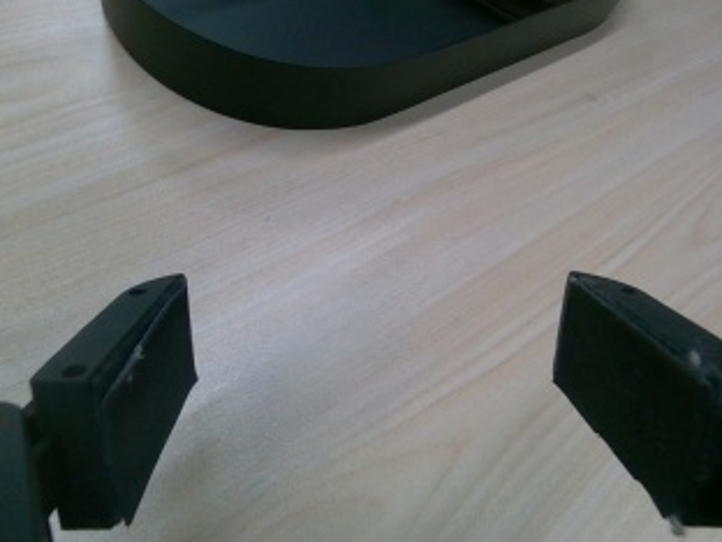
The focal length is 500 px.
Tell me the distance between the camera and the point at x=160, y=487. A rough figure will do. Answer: 0.12 metres
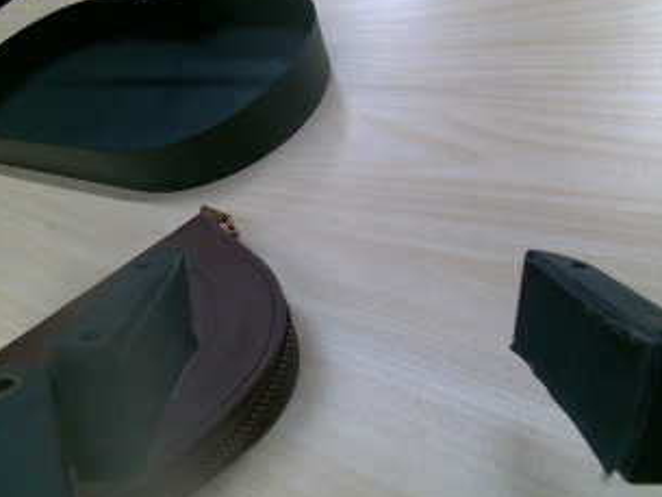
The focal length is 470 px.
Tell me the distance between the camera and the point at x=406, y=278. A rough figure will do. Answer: 0.18 metres
